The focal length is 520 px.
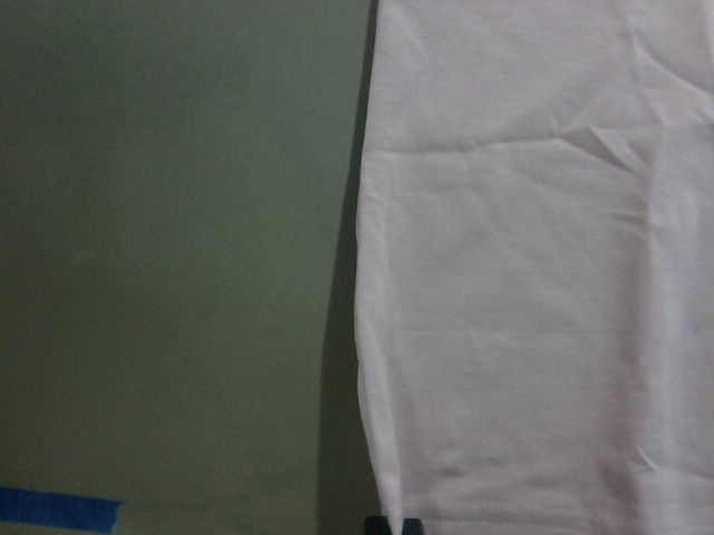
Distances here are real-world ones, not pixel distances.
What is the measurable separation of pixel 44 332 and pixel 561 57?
0.733ft

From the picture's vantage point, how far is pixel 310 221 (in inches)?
7.45

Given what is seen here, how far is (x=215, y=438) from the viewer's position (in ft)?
0.59

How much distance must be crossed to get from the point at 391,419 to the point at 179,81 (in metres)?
0.14

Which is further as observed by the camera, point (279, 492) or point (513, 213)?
point (513, 213)

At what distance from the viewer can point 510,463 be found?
0.623 ft

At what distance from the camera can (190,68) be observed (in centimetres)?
19.1

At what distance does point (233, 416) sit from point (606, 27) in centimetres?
21.5

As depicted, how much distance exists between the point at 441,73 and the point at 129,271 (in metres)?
0.14

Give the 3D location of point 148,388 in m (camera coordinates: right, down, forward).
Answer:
(-0.073, 0.041, 0.182)

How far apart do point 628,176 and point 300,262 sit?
0.442 feet

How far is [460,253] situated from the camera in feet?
0.65

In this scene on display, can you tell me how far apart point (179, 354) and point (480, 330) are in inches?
4.34

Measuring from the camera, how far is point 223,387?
0.601 feet

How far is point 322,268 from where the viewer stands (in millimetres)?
189

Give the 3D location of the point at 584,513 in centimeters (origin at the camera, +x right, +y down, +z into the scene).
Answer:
(8.3, 9.0, 19.1)

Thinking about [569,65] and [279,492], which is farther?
[569,65]

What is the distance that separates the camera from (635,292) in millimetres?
201

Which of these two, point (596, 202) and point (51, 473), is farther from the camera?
point (596, 202)

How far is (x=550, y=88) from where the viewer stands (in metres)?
0.21

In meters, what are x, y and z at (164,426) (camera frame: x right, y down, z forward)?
(-0.067, 0.054, 0.181)
